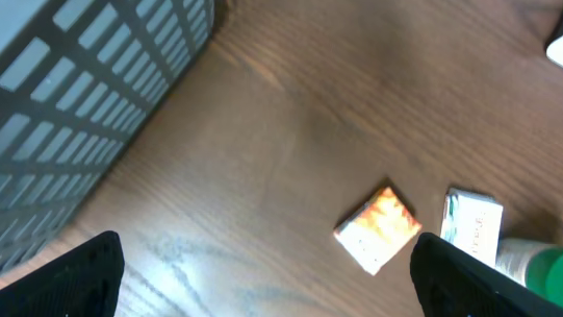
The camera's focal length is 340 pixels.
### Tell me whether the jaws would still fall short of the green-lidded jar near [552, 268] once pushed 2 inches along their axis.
Yep

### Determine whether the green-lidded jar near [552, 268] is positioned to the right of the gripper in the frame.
Yep

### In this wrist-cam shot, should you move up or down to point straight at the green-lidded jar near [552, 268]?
Down

